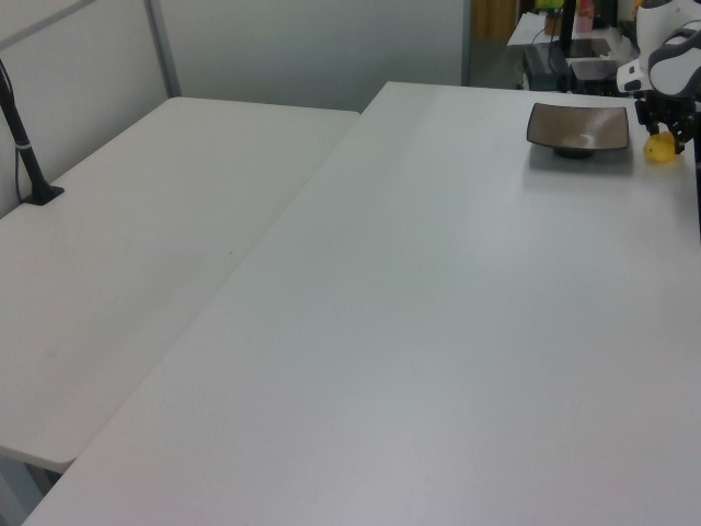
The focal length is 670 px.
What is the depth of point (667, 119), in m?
1.380
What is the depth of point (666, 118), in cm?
137.9
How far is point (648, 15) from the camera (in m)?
1.219
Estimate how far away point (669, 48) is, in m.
1.158
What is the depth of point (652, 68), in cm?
118.7
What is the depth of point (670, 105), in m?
1.344
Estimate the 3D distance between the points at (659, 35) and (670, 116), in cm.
20.7
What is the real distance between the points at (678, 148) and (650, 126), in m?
0.076
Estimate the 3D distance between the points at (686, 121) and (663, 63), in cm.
23.3
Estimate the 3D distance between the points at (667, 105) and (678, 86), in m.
0.191
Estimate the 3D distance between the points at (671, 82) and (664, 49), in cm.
5.9
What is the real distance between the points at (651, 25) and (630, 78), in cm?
12.3
